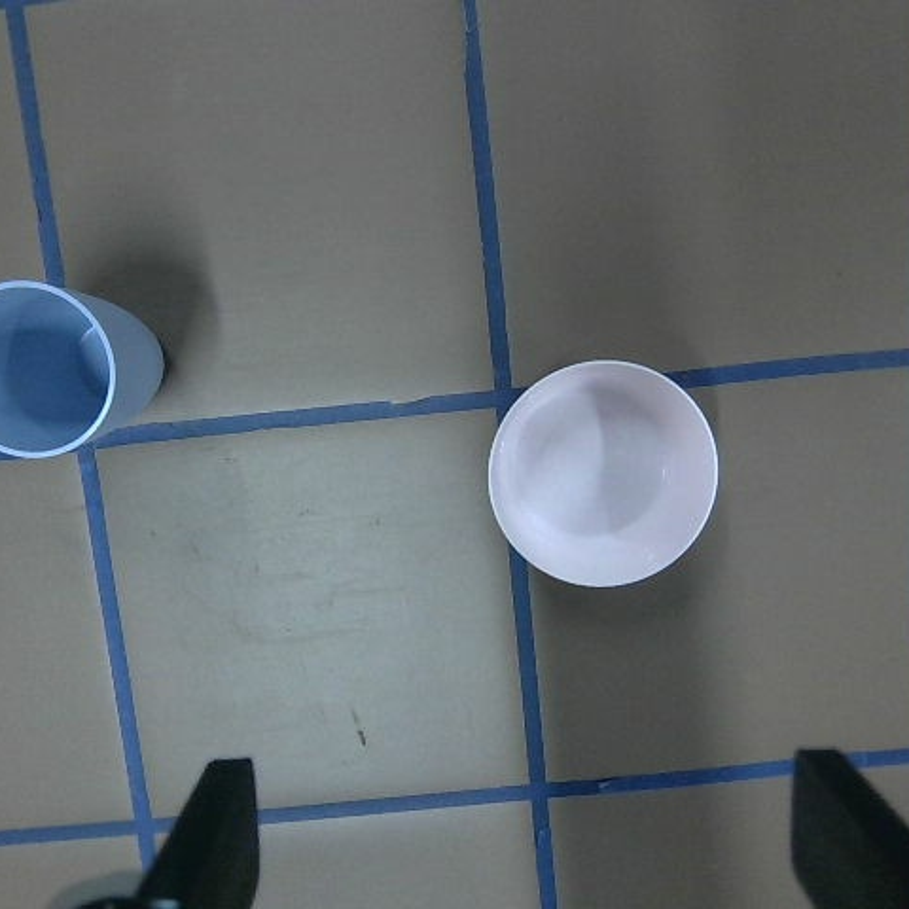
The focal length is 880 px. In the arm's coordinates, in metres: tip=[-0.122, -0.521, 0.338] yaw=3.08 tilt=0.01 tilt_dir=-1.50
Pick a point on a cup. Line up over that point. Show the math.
Cup: pixel (48, 368)
Spot straight below the gripper: (477, 497)
Offset right in the picture ≈ -0.229 m
Offset up in the picture ≈ 0.080 m
Picture right, in the arm's axes = (cos(yaw), sin(yaw)) = (cos(3.08), sin(3.08)) = (-0.998, 0.062)
Picture up, in the arm's axes = (-sin(yaw), cos(yaw)) = (-0.062, -0.998)
Move = offset right * picture right + offset up * picture up = -0.229 * (-0.998, 0.062) + 0.080 * (-0.062, -0.998) = (0.224, -0.094) m
Target = tip + move = (-0.122, -0.521) + (0.224, -0.094) = (0.102, -0.615) m
Length of the move = sqrt(0.224^2 + (-0.094)^2) = 0.243 m
Already lined up (within 0.02 m)? 0.243 >= 0.02, so no
